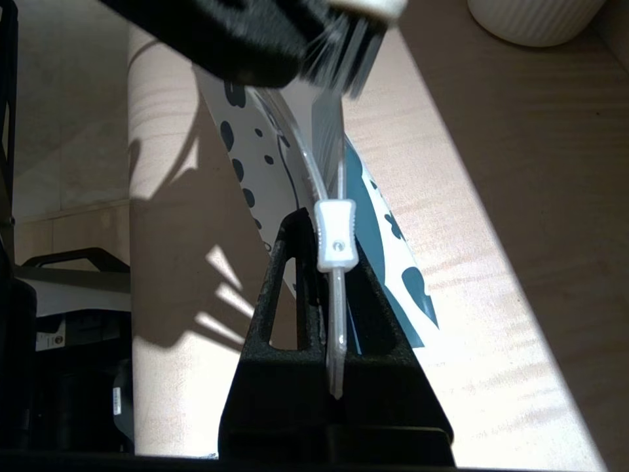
Question: Need to know the nearer one: the spot at (x=64, y=385) or the spot at (x=150, y=318).
Answer: the spot at (x=150, y=318)

Question: Depth estimate for the spot at (x=109, y=114), please.
Answer: ~110.0 cm

Question: Given the spot at (x=6, y=266) and the spot at (x=150, y=370), return the one closer to the camera.
Answer: the spot at (x=150, y=370)

Question: Let me know whether the spot at (x=162, y=131) is farther from the camera than 10 cm.
Answer: yes

Question: Is the spot at (x=48, y=221) less than 40 cm from the camera?
Answer: no

